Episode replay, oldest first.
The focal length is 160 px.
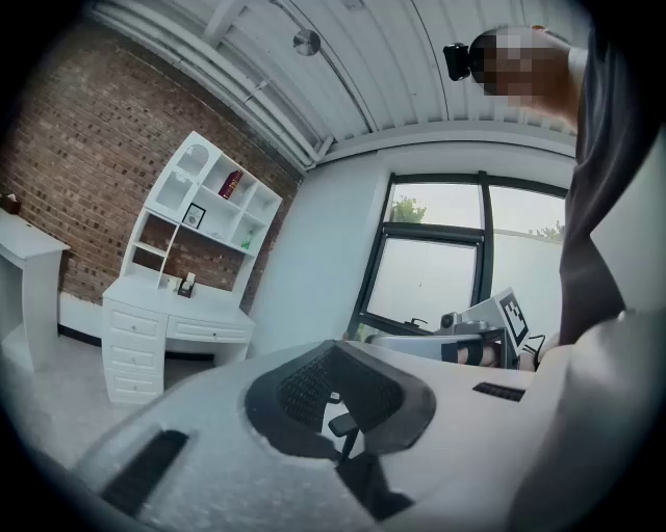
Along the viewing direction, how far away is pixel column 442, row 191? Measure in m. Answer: 1.32
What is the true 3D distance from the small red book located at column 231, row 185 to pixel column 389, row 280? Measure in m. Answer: 1.55
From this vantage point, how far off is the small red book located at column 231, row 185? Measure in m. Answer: 1.08
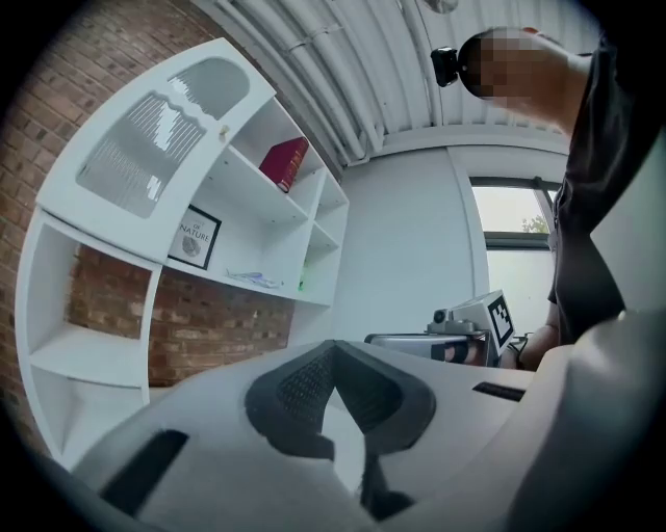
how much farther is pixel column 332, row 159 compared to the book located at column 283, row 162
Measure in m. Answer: 0.87
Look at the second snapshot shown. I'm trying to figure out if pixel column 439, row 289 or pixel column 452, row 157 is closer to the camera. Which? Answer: pixel column 439, row 289
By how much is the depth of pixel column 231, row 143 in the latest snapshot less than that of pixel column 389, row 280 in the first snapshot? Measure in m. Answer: 0.82
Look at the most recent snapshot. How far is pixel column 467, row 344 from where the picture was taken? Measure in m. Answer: 0.13
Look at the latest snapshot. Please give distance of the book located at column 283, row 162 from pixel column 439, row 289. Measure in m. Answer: 1.04
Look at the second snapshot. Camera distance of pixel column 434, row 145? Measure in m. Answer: 1.09
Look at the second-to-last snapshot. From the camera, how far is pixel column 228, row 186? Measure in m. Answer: 1.08
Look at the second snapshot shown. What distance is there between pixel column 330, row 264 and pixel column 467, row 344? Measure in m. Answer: 0.75
